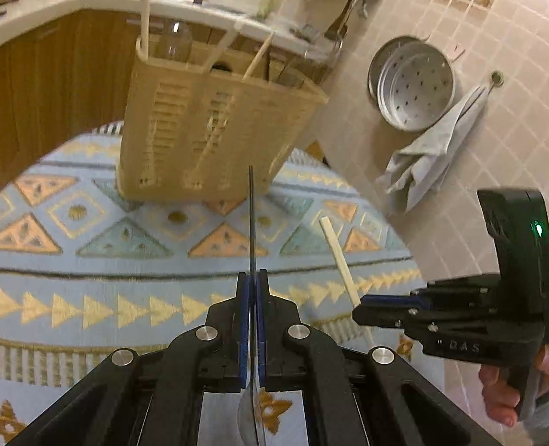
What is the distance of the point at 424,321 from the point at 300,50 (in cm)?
108.2

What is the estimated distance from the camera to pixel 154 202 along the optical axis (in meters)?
0.26

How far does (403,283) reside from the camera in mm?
373

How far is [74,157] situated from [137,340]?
0.21 meters

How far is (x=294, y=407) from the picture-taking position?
7.49 inches

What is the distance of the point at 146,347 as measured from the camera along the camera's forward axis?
0.555 feet

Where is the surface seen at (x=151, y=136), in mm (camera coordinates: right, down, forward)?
(-101, -72, 197)

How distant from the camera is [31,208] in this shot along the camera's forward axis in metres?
0.17

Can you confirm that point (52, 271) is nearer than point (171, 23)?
Yes

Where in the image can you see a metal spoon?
(252, 221)

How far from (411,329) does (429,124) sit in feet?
1.91

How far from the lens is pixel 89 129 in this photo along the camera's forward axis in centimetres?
93.0

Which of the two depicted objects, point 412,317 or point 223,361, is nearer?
point 223,361

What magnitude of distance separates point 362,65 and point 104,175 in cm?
94.9

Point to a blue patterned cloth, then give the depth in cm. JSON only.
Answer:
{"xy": [87, 274], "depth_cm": 17.7}

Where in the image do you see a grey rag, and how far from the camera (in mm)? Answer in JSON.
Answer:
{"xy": [424, 161], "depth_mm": 534}

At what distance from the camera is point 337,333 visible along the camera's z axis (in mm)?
261

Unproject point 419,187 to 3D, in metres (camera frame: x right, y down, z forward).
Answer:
(0.357, -0.084, 0.585)

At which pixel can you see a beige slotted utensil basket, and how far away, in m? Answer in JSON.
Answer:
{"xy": [210, 129], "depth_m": 0.217}

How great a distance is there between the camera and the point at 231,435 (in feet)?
0.51

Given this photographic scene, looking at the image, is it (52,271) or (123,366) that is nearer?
(123,366)

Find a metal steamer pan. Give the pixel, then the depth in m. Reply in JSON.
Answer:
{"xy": [413, 88], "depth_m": 0.640}
